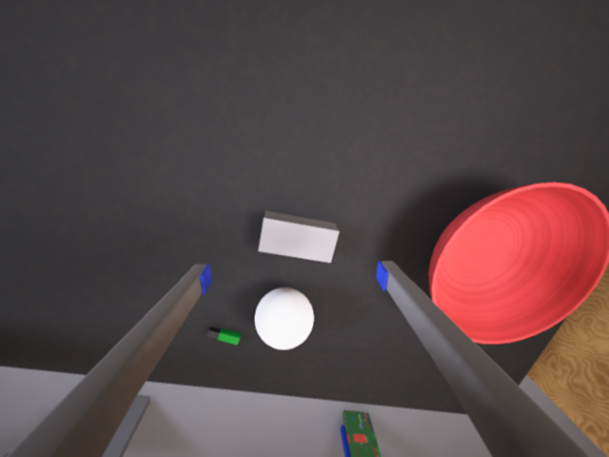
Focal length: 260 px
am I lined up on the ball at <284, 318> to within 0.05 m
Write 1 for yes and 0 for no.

0

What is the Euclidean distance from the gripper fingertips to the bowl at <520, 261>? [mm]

The gap from the gripper tips to the bowl at <520, 261> is around 258 mm.

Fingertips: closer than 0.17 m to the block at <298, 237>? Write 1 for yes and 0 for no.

1

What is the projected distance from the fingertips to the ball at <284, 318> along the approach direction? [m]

Along the gripper's pointing direction, the ball at <284, 318> lies ahead of the fingertips by 0.042 m.

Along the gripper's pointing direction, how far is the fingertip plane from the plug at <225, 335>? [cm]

Measured along the approach axis, the fingertips are short of the plug at <225, 335> by 8.1 cm.

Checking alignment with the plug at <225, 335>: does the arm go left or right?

The side of the gripper that the plug at <225, 335> is on is the left.

